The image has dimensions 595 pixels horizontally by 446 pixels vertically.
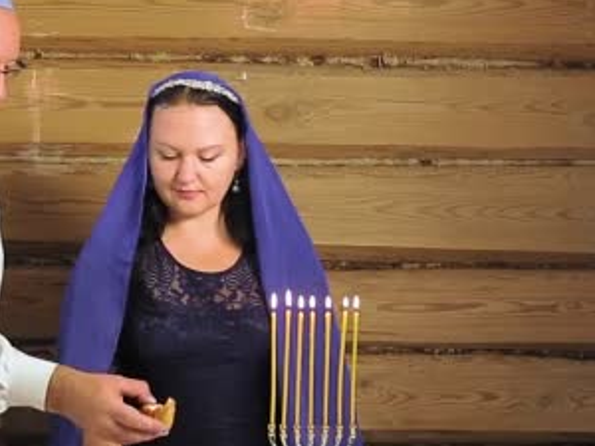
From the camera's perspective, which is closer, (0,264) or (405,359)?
(0,264)

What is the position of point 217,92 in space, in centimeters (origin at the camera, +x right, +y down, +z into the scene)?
(-20, -32, 416)

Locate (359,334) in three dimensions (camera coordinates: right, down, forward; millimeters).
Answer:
(194, 346, 5264)

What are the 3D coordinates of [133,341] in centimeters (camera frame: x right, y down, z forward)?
(-40, 29, 415)

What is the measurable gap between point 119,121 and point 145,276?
110cm

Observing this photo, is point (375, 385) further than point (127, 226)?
Yes

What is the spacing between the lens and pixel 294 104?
5.22 m

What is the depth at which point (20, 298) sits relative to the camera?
514 cm

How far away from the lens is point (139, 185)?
13.6ft

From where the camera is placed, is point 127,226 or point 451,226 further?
point 451,226

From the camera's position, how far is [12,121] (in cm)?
509

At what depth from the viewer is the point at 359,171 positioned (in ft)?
17.3

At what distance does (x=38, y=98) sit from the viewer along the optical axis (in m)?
5.11

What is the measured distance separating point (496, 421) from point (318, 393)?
1.30 m

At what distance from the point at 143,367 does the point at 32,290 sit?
1.10 metres

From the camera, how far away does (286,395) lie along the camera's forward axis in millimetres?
3919

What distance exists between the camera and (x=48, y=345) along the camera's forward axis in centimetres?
516

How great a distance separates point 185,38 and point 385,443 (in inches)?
55.8

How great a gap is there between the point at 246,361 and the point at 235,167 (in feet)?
1.58

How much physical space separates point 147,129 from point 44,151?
1.02 metres

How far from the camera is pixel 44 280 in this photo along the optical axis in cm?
516
